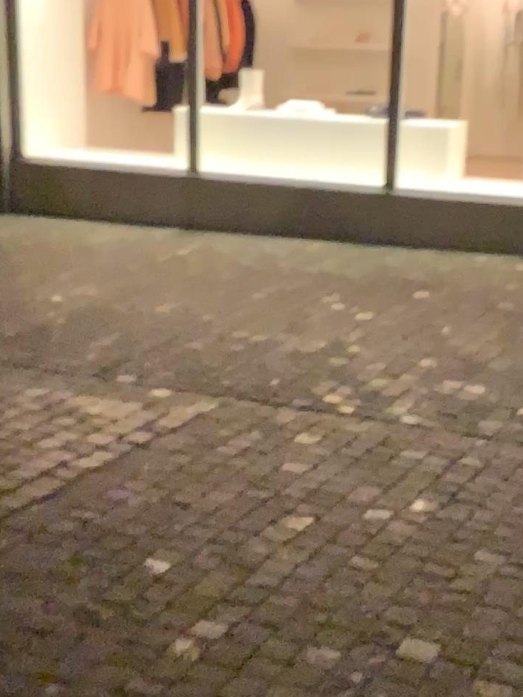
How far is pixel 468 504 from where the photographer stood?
12.1ft

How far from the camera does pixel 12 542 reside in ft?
11.1

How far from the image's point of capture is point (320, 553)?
3.31m

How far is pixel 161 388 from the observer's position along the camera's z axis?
488cm

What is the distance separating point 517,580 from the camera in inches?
123

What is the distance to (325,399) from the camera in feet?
15.6
